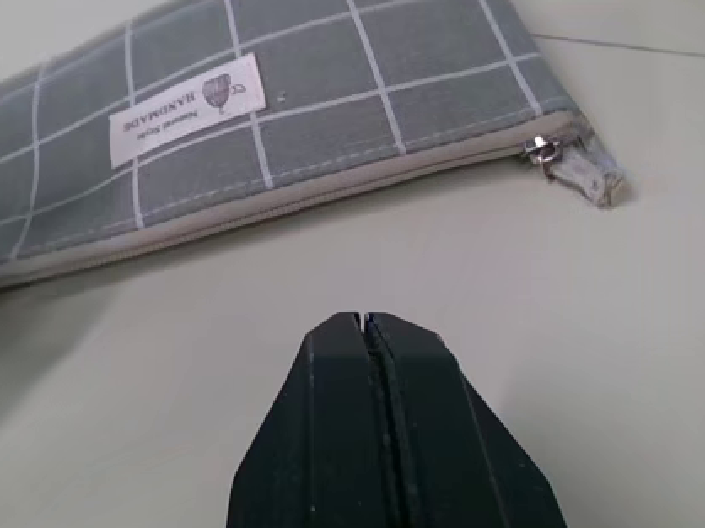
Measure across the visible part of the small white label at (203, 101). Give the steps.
True span ≈ 5.5 cm
Opposite edges: (110, 138), (260, 79)
Apparent span = sqrt((260 - 110)^2 + (138 - 79)^2) = 161 px
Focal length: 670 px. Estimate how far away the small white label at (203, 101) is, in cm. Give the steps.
Distance = focal length * true span / apparent span = 670 * 5.5 / 161 = 22.9 cm
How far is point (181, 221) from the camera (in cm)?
19.3
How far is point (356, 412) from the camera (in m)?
0.069
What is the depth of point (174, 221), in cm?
19.3
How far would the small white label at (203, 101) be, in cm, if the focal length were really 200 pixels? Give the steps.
Distance = focal length * true span / apparent span = 200 * 5.5 / 161 = 6.8 cm
